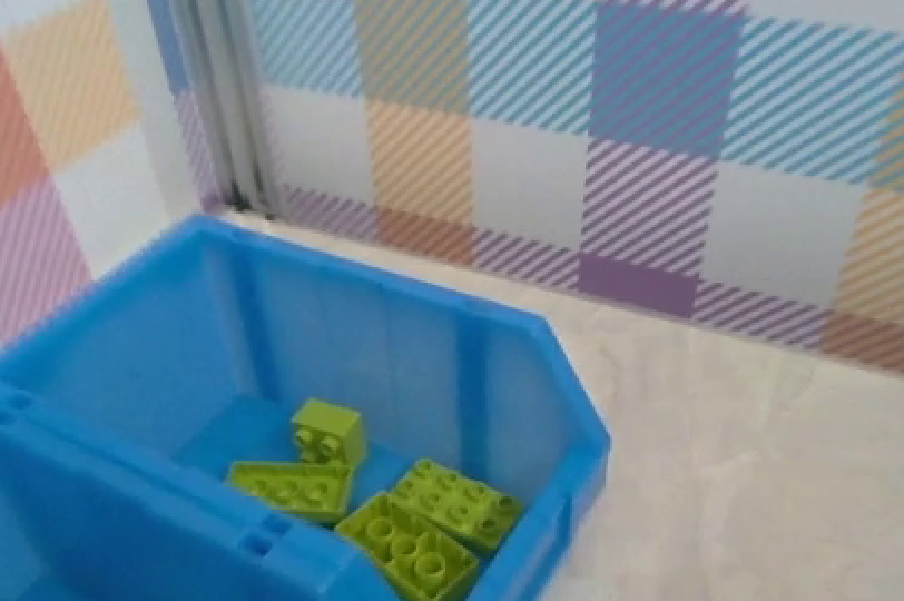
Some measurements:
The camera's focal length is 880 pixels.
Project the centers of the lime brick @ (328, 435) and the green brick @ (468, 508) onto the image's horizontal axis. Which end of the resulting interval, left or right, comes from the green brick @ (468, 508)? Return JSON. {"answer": "right"}
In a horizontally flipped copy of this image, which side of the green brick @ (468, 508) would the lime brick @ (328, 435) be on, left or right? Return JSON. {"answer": "right"}
